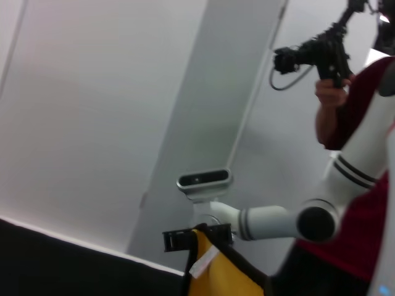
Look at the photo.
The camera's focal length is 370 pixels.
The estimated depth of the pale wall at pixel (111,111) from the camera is 35.5in.
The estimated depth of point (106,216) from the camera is 36.2in.
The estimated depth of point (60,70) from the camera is 34.7in.
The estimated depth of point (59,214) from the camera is 35.5in.
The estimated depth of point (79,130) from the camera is 35.4in.
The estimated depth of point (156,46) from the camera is 35.3in.
